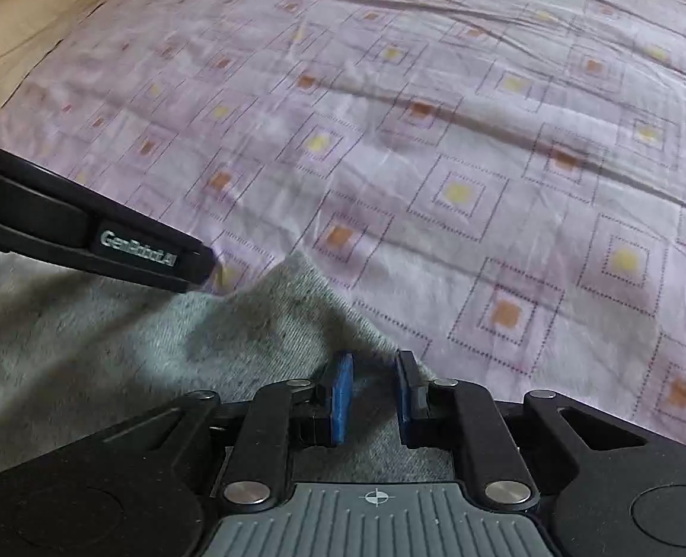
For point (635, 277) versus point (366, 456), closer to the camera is point (366, 456).
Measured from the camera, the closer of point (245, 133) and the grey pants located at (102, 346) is the grey pants located at (102, 346).
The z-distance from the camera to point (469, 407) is 3.3 inches.
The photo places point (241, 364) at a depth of 6.3 inches.
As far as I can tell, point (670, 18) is 9.3 inches from the camera.
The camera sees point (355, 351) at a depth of 6.0 inches.
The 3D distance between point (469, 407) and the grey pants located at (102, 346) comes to 6.2 inches.
